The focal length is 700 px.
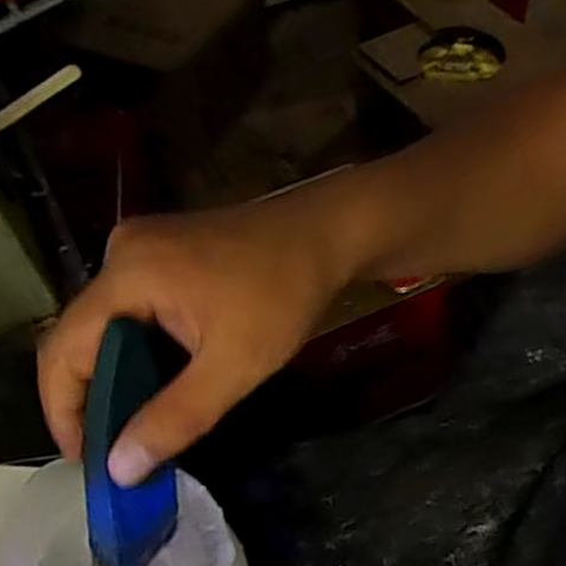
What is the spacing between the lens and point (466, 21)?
1040 mm

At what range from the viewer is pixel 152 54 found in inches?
50.44

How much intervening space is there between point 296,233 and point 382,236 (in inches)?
1.85

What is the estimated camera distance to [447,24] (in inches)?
40.26

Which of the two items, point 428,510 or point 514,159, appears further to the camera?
point 428,510

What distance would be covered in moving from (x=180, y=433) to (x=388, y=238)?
0.12 m

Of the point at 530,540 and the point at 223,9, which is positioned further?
the point at 223,9

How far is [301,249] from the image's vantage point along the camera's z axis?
0.27 metres

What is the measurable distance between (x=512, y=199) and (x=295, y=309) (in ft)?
0.51

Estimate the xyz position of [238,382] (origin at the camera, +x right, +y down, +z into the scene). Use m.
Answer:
(-0.016, 0.037, 0.256)

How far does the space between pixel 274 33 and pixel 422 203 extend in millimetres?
1206

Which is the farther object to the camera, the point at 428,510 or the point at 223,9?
the point at 223,9

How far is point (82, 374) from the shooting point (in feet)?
0.82

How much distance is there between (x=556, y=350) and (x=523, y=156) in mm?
788

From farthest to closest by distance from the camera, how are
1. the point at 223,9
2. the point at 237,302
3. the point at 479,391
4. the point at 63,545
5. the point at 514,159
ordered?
1. the point at 223,9
2. the point at 479,391
3. the point at 514,159
4. the point at 63,545
5. the point at 237,302

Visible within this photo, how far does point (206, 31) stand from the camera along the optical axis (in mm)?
1306

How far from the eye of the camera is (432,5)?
1042 mm

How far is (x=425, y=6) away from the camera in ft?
3.39

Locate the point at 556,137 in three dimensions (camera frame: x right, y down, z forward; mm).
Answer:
(145, -77, 365)

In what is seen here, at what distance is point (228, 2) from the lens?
1.31 m

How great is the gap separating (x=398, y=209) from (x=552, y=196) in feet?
0.37

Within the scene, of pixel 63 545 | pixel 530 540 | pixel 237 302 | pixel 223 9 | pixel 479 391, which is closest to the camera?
pixel 237 302

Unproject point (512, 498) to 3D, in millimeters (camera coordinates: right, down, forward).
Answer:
(140, 131, 410)
